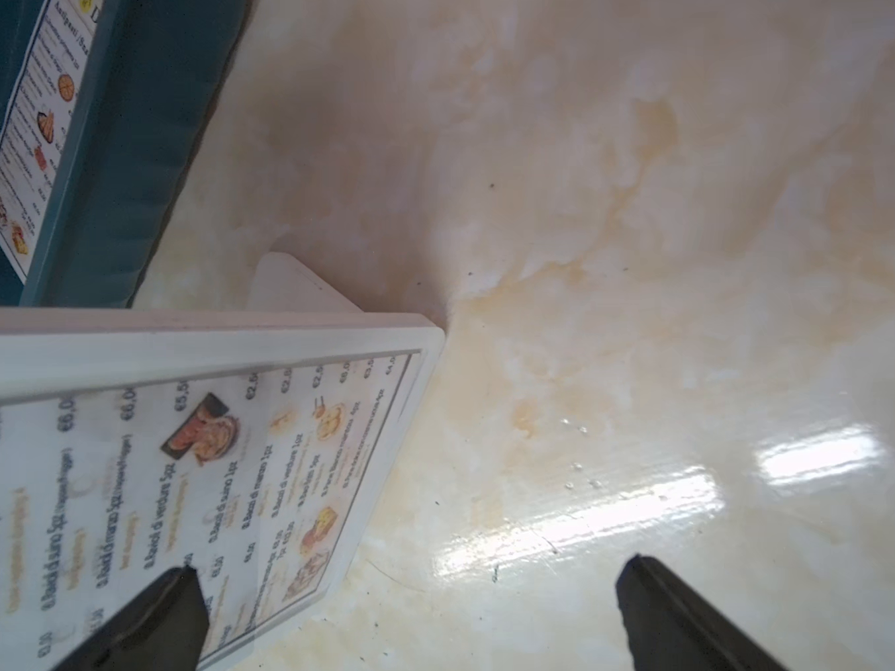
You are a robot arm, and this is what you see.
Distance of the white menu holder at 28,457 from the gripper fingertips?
90 millimeters
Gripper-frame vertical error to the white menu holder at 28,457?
up by 21 millimeters
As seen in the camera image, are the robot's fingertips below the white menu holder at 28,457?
yes
